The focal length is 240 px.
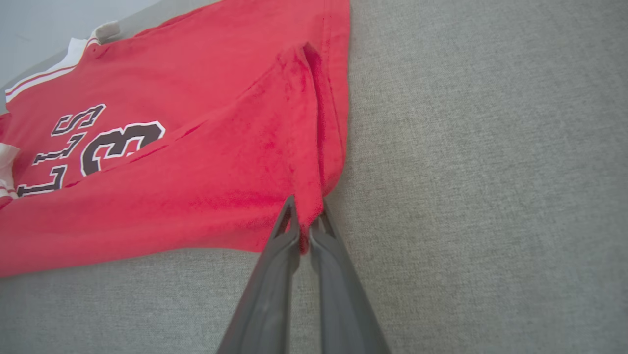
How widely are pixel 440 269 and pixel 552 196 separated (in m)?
0.06

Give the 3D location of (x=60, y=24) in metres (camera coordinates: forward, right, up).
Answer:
(0.491, -0.558, 0.332)

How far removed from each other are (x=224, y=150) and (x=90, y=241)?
103 mm

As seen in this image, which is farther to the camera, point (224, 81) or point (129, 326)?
point (224, 81)

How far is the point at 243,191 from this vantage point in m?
0.13

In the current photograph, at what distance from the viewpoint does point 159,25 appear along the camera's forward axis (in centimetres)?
21.3

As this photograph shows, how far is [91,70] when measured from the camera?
0.714ft

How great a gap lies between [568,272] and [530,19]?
0.14 m

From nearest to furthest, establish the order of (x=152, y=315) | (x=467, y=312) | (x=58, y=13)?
(x=467, y=312)
(x=152, y=315)
(x=58, y=13)

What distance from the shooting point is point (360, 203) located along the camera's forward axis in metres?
0.12

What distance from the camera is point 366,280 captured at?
4.23 inches

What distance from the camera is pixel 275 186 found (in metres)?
0.13

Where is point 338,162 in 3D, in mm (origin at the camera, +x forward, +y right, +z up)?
(122, 12, 6)

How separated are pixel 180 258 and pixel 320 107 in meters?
0.11

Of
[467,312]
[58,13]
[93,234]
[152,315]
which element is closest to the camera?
[467,312]

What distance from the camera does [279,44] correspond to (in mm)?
167

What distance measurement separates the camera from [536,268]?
0.09 m

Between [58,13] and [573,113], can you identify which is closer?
[573,113]

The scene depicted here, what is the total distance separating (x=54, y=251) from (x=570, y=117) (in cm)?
29.8

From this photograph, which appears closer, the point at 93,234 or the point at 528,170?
the point at 528,170

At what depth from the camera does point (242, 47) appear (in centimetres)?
17.6

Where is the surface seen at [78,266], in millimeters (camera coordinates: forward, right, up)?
(151, -155, -60)

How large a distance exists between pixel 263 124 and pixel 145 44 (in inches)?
6.54
